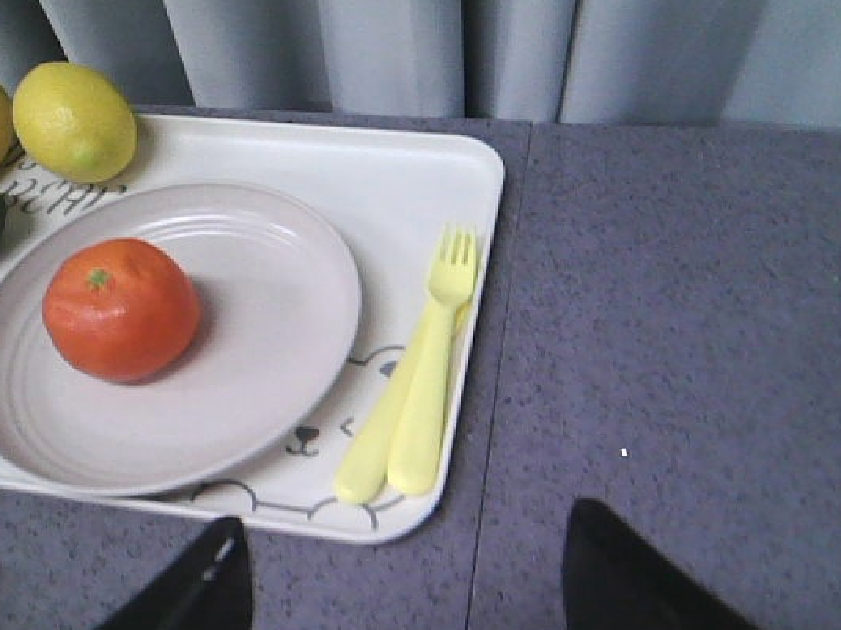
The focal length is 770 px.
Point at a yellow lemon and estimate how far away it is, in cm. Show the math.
Position in the image: (76, 124)
Opposite edges: (36, 160), (112, 84)
Apparent size = √((112 - 36)² + (160 - 84)²) = 107 px
Actual size ≈ 6.2 cm
Depth = focal length · actual size / apparent size = 770 · 6.2 / 107 = 44.6 cm
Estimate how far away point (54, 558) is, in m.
0.34
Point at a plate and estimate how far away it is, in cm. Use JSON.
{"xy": [274, 274], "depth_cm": 43.0}
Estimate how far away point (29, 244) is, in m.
0.46
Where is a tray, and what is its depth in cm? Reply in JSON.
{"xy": [390, 187], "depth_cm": 46.3}
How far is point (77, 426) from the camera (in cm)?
38.1
